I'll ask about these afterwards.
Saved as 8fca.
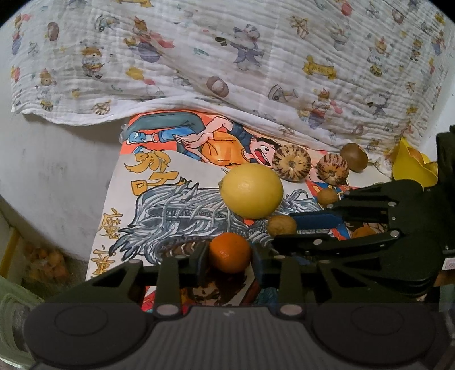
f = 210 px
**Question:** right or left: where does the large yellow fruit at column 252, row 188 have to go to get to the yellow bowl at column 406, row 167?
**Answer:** Right

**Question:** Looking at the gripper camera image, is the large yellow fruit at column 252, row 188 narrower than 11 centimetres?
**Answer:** Yes

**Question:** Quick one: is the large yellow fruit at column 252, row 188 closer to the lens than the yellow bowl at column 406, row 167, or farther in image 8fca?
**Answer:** Closer

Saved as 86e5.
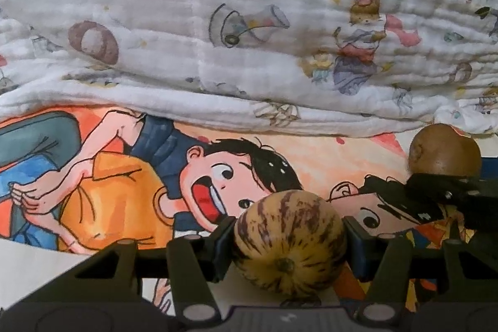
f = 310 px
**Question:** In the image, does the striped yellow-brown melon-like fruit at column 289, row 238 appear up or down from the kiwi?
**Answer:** Down

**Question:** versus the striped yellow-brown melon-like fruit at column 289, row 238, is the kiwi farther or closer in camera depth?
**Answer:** Farther

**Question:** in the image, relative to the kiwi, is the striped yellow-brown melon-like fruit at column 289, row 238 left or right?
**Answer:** Left

